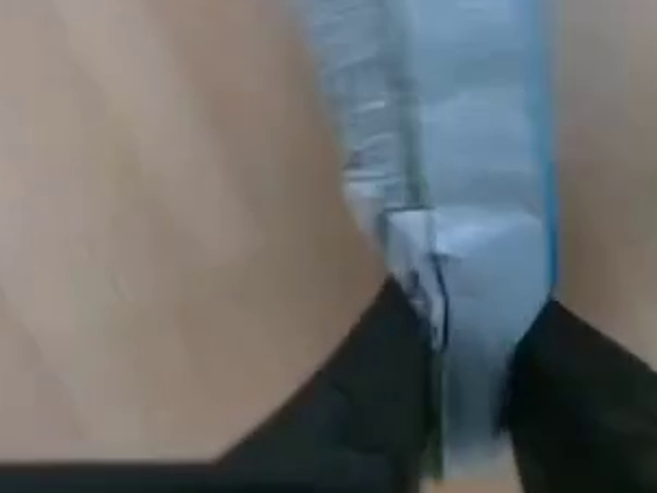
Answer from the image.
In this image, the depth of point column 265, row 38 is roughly 0.104 metres.
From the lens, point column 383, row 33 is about 0.090 metres away.
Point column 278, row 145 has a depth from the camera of 0.108 metres.
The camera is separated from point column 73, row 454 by 0.130 metres.
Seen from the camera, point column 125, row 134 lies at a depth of 0.111 metres.
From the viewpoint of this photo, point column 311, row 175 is 0.109 metres away.
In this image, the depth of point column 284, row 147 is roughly 0.108 metres.
